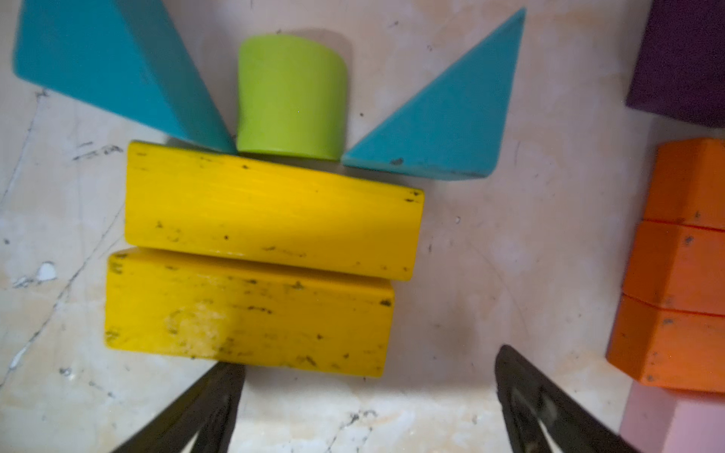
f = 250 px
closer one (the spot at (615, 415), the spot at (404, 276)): The spot at (404, 276).
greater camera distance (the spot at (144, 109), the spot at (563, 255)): The spot at (563, 255).
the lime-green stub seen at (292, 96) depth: 7.5 cm.
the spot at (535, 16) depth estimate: 9.3 cm.
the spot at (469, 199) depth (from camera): 9.9 cm.
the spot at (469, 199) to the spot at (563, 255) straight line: 4.6 cm.
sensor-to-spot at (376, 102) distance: 9.2 cm.
